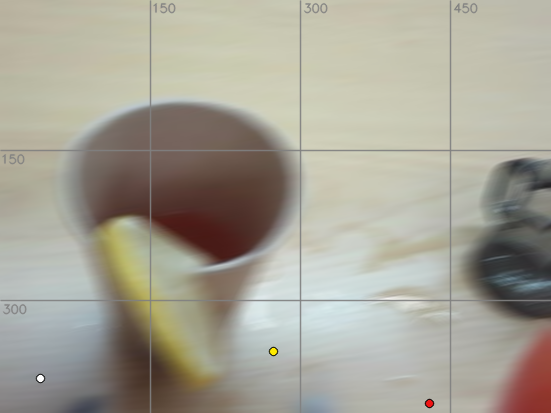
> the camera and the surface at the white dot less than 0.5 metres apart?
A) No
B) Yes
B)
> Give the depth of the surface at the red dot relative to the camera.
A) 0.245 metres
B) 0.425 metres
A)
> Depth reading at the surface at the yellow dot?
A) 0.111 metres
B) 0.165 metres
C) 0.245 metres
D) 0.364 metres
C)
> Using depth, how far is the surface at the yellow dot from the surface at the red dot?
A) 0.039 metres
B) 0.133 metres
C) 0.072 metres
C)
